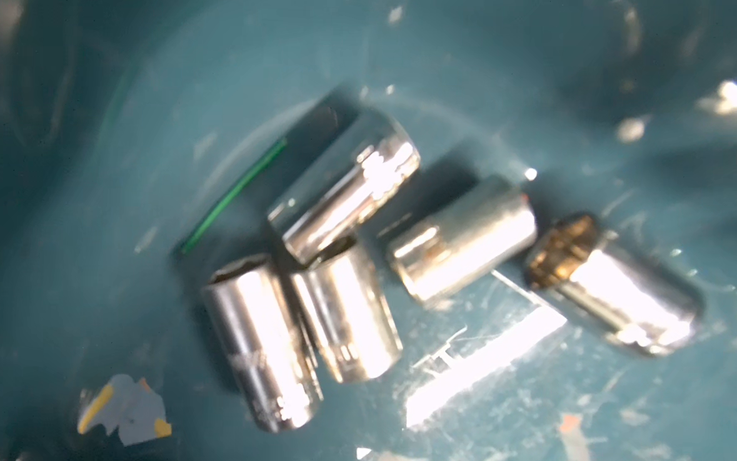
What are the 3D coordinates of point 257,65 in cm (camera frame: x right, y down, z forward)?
(-1.8, -2.4, 6.7)

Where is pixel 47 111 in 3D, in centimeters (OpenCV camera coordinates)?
(-5.0, -1.8, 6.0)

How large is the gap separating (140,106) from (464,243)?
0.184ft

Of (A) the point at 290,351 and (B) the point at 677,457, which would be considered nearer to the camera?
(A) the point at 290,351

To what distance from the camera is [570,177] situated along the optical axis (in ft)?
0.266

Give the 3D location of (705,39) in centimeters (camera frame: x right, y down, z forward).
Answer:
(4.7, -2.5, 7.7)

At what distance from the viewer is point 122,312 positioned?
0.224ft

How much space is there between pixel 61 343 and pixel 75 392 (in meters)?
0.010

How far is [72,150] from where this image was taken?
0.062m

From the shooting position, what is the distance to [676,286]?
0.082 m

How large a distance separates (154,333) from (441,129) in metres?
0.060

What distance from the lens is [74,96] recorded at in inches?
2.39

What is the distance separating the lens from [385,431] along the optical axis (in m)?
0.082

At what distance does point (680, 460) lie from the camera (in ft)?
0.314

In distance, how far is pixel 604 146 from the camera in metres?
0.080

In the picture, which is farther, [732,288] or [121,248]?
[732,288]

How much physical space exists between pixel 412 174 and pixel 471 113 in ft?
0.041

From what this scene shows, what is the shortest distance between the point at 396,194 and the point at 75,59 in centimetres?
5.4

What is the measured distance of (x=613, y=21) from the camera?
0.075 m

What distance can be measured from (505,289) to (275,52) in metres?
0.055
